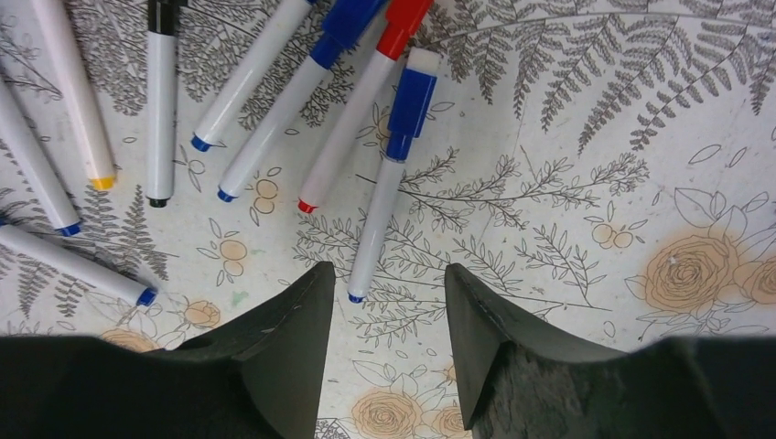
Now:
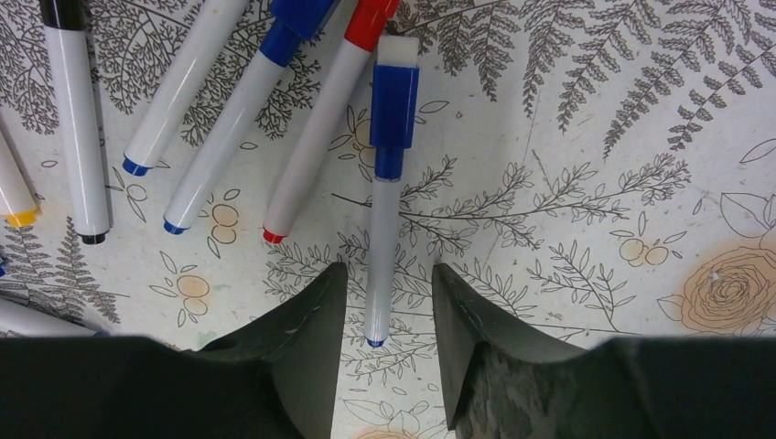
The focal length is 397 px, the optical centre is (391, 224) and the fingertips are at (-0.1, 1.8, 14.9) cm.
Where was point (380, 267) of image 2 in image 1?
[391, 239]
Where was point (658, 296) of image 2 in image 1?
[625, 276]
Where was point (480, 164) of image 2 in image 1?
[478, 155]
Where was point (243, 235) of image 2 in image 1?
[280, 207]
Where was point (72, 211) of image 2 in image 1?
[144, 179]
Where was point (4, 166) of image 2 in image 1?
[94, 139]
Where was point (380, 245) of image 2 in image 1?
[391, 219]
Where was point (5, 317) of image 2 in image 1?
[76, 270]
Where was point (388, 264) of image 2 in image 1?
[399, 237]
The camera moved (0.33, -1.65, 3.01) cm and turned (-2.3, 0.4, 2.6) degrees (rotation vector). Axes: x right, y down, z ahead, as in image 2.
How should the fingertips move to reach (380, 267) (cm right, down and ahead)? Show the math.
In image 1: (391, 239)
Lens distortion: small
With the camera's turn undone = (391, 239) rotated by (2.3, -0.4, -2.6) degrees = (389, 223)
Parallax in y = 223 − 267 = -44 px
Pixels from centre = 223 − 224 = -1 px
Depth = (focal length × move down − pixels from centre × move ahead) ÷ parallax = (397 × (-1.65) − (-1) × 3.01) ÷ (-44) = (-655.05 − (-3.01)) ÷ (-44) = -652.04 ÷ (-44) = 14.8 cm
Right of the camera = (x − centre x) × depth ÷ focal length = (380 − 391) × 14.8 ÷ 397 = -0.4 cm
Down from the camera = (y − centre y) × depth ÷ focal length = (267 − 224) × 14.8 ÷ 397 = 1.6 cm
From the fingertips = (right, down, depth) − fingertips = (-0.4, 1.6, 14.8) − (-0.1, 1.8, 14.9) = (-0.3, -0.2, -0.1) cm
Between the fingers? yes
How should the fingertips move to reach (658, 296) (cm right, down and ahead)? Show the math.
In image 1: (625, 276)
Lens distortion: small
With the camera's turn undone = (625, 276) rotated by (2.3, -0.4, -2.6) degrees = (622, 249)
Parallax in y = 249 − 296 = -47 px
Pixels from centre = 249 − 224 = 25 px
Depth = (focal length × move down − pixels from centre × move ahead) ÷ parallax = (397 × (-1.65) − 25 × 3.01) ÷ (-47) = (-655.05 − 75.25) ÷ (-47) = -730.3 ÷ (-47) = 15.5 cm
Right of the camera = (x − centre x) × depth ÷ focal length = (658 − 391) × 15.5 ÷ 397 = 10.4 cm
Down from the camera = (y − centre y) × depth ÷ focal length = (296 − 224) × 15.5 ÷ 397 = 2.8 cm
From the fingertips = (right, down, depth) − fingertips = (10.4, 2.8, 15.5) − (-0.1, 1.8, 14.9) = (10.5, 1.0, 0.6) cm
Between the fingers? no
